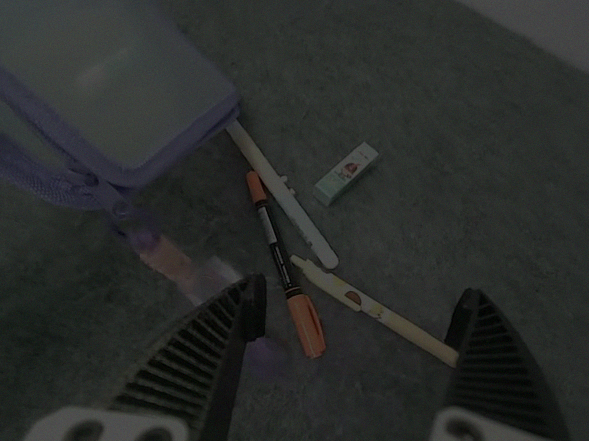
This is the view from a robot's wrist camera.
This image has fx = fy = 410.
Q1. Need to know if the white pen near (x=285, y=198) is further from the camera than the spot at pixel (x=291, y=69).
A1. No.

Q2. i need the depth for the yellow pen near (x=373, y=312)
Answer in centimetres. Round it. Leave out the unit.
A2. 28

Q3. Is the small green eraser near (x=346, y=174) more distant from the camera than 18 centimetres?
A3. Yes.

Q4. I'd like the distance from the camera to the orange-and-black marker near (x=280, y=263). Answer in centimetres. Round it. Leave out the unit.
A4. 29

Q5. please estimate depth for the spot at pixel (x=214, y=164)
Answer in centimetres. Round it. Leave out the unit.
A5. 33

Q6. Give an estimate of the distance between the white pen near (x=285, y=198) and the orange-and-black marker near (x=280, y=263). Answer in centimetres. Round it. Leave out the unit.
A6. 5

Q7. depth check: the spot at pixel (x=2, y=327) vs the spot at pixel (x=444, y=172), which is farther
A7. spot at pixel (x=444, y=172)

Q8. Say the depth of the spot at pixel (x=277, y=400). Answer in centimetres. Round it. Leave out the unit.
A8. 26

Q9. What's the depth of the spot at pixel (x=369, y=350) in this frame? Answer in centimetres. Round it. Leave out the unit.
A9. 28

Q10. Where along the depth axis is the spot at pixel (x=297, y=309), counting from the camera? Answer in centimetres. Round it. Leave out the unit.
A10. 27

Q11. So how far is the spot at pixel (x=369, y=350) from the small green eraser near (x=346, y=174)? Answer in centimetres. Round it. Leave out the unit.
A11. 13

